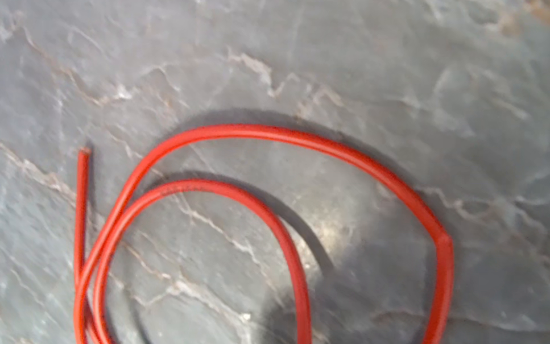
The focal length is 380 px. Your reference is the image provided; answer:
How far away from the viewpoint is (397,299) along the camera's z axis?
0.286 ft

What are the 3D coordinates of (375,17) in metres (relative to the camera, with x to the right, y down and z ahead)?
(0.021, -0.030, 0.078)

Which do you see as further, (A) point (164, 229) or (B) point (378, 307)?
(A) point (164, 229)

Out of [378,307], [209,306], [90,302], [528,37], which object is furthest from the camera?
[90,302]

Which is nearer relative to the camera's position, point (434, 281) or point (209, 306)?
point (434, 281)

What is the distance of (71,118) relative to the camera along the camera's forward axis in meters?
0.120

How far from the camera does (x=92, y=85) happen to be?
0.113 m

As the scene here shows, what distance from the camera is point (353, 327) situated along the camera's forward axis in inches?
3.66

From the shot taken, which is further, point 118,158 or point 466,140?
point 118,158

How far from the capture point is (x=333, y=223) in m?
0.090

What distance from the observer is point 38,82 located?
0.402 ft

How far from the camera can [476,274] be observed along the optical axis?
79 millimetres

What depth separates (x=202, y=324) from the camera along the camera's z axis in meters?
0.113

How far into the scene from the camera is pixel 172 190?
0.347 feet

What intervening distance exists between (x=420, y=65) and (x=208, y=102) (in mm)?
51

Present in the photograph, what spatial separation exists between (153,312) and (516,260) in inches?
3.93

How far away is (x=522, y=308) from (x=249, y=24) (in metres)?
0.082

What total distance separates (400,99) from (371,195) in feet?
0.067

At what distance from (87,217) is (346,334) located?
8.8 cm

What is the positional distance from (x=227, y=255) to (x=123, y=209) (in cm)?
3.6

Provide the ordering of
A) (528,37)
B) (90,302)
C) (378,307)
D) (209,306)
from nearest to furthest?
(528,37), (378,307), (209,306), (90,302)

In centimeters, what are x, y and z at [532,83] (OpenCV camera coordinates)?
(4.7, -1.5, 6.9)

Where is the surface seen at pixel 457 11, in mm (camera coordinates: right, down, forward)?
(34, -29, 72)
